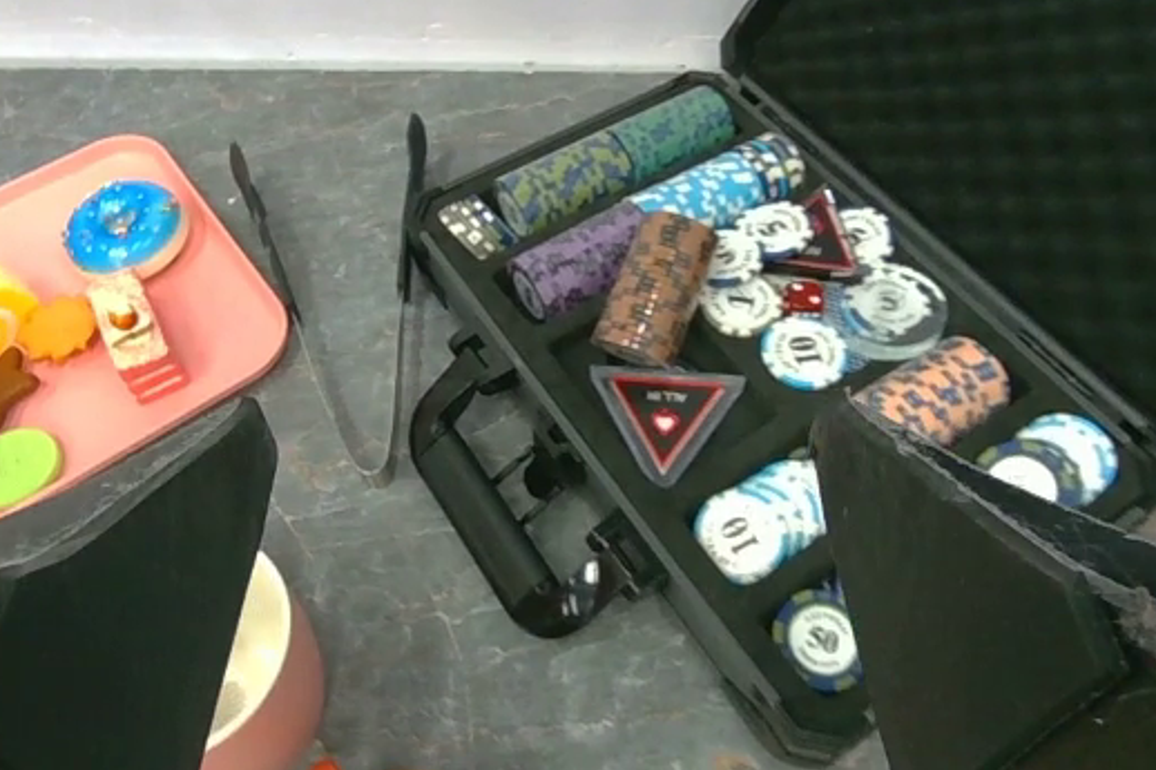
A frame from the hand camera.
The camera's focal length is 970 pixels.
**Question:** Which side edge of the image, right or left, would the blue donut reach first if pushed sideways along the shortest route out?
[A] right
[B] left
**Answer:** B

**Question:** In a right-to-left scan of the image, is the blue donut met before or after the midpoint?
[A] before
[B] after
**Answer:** B

